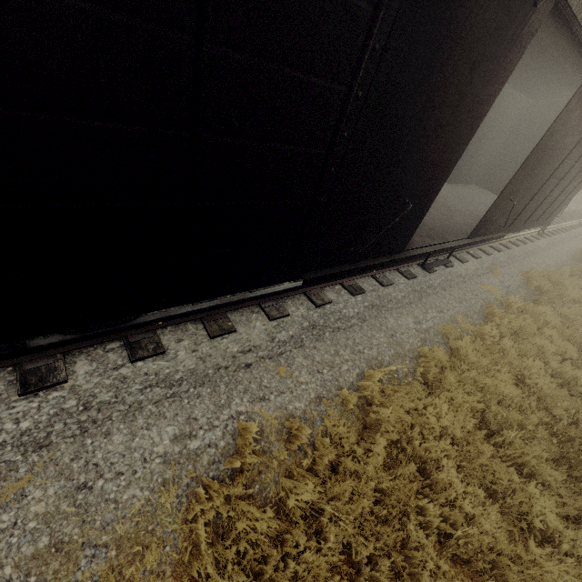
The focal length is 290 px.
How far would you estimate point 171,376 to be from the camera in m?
3.67

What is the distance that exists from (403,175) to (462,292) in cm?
550

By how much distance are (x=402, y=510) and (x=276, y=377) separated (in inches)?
86.8

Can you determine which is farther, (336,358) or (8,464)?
(336,358)

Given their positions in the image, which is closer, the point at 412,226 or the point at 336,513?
the point at 336,513

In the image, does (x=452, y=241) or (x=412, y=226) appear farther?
(x=452, y=241)

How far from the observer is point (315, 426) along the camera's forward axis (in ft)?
13.1

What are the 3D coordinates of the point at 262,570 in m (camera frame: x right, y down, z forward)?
(-0.28, 2.78, 2.89)

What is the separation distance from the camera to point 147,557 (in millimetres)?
2656

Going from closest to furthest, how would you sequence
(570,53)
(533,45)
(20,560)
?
(20,560) < (570,53) < (533,45)

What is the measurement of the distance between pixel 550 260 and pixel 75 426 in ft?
54.6

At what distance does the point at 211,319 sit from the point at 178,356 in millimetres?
765

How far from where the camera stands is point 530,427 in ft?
15.8

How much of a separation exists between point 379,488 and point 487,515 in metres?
1.50

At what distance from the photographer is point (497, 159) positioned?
12.5 metres

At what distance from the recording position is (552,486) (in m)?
4.31

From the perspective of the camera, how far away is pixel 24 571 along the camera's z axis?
2.29 metres

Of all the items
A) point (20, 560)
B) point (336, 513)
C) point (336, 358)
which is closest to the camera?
point (20, 560)

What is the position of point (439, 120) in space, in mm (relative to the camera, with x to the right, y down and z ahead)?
(1749, -2006, 3424)

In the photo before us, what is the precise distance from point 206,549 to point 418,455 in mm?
3024

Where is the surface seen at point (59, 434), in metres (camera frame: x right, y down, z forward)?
(-2.34, 1.45, 2.94)

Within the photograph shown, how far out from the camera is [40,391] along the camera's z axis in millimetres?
3090

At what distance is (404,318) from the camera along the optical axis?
20.4 ft
